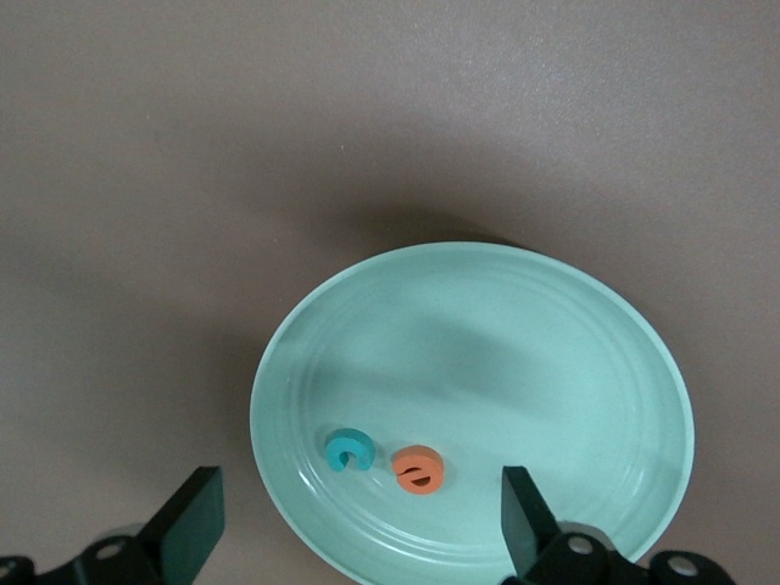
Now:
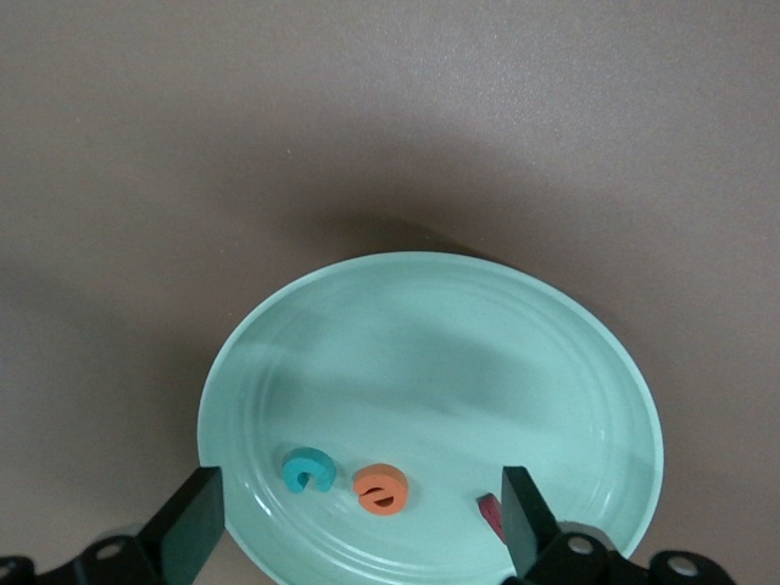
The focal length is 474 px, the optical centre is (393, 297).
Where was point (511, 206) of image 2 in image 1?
[551, 201]
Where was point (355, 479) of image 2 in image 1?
[393, 459]
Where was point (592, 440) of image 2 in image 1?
[624, 426]
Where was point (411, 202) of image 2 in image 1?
[456, 197]
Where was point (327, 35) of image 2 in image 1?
[381, 39]
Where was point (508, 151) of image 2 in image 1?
[550, 149]
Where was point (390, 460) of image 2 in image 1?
[428, 441]
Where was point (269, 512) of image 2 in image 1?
[313, 488]
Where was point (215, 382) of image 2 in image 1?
[268, 362]
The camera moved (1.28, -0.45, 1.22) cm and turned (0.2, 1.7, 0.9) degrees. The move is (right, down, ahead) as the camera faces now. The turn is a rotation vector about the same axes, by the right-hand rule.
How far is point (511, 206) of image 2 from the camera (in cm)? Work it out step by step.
In image 1: (551, 201)
Lens distortion: small
Without the rotation = (551, 201) rotated by (-0.2, -1.7, -0.9) degrees = (534, 201)
Parallax in x = 534 - 511 = 23 px
Pixels from centre = 534 - 393 = 141 px
Depth = (focal length * move right - pixels from centre * move ahead) / parallax = (474 * 1.28 - 141 * 1.22) / 23 = (606.72 - 172.02) / 23 = 434.7 / 23 = 18.9 cm
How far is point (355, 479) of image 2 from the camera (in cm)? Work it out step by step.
In image 1: (393, 459)
Lens distortion: small
Without the rotation = (393, 459) rotated by (-0.2, -1.7, -0.9) degrees = (381, 461)
Parallax in x = 381 - 355 = 26 px
Pixels from centre = 381 - 393 = -12 px
Depth = (focal length * move right - pixels from centre * move ahead) / parallax = (474 * 1.28 - (-12) * 1.22) / 26 = (606.72 - (-14.64)) / 26 = 621.36 / 26 = 23.9 cm
